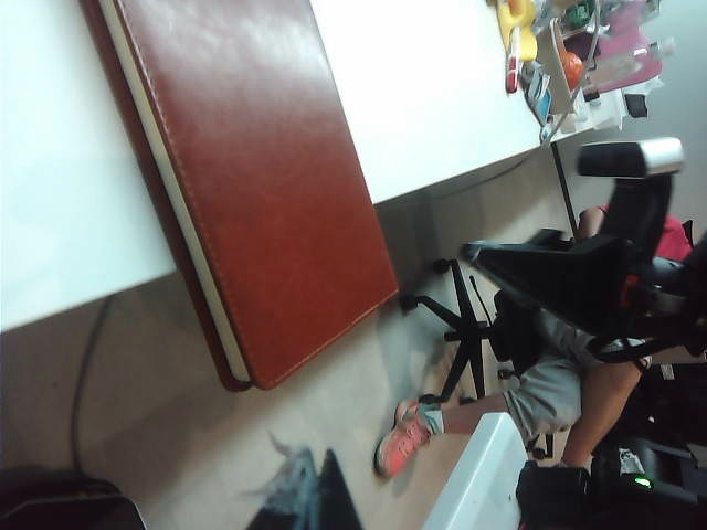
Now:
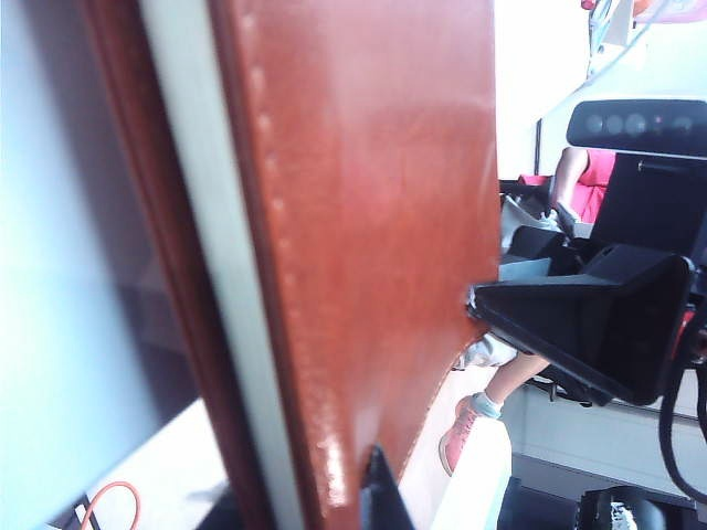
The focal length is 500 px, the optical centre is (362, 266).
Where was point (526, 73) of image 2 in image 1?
[439, 141]
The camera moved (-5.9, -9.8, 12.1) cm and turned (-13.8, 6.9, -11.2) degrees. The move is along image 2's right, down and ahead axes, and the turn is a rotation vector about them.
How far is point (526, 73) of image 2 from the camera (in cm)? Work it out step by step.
In image 1: (439, 141)
Lens distortion: small
Corrected for the turn = (439, 141) rotated by (13.8, -6.9, 11.2) degrees = (419, 19)
Parallax in x = 419 - 526 = -107 px
Pixels from centre = 419 - 362 = 57 px
Depth = (focal length * move right - pixels from centre * move ahead) / parallax = (500 * (-5.9) - 57 * 12.1) / (-107) = (-2950 - 689.7) / (-107) = -3639.7 / (-107) = 34.0 cm
